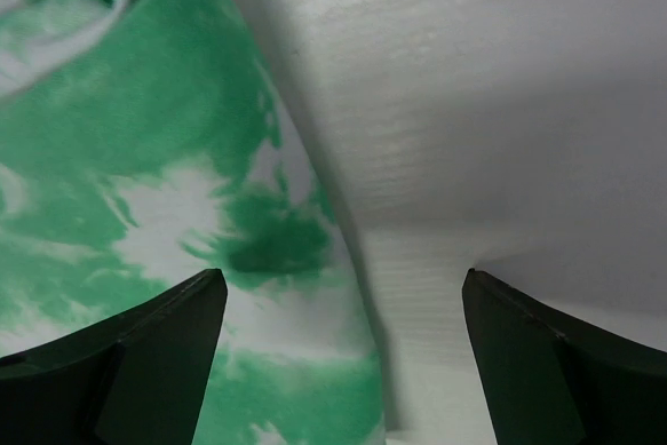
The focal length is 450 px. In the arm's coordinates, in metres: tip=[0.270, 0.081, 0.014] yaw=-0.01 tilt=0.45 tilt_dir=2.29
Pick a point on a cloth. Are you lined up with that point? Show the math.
Cloth: at (143, 158)
Where the gripper would land: (343, 277)
Gap right in the picture ≈ -0.052 m
Gap up in the picture ≈ 0.044 m
Picture right, in the arm's axes = (cos(yaw), sin(yaw)) = (cos(-0.01), sin(-0.01)) = (1.000, -0.010)
Picture up, in the arm's axes = (-sin(yaw), cos(yaw)) = (0.010, 1.000)
Move = gap right * picture right + gap up * picture up = -0.052 * (1.000, -0.010) + 0.044 * (0.010, 1.000) = (-0.052, 0.045) m
New position = tip + move = (0.270, 0.081) + (-0.052, 0.045) = (0.218, 0.126) m
Distance to move = sqrt((-0.052)^2 + 0.045^2) = 0.069 m
Lined up (within 0.02 m)? 0.069 >= 0.02, so no
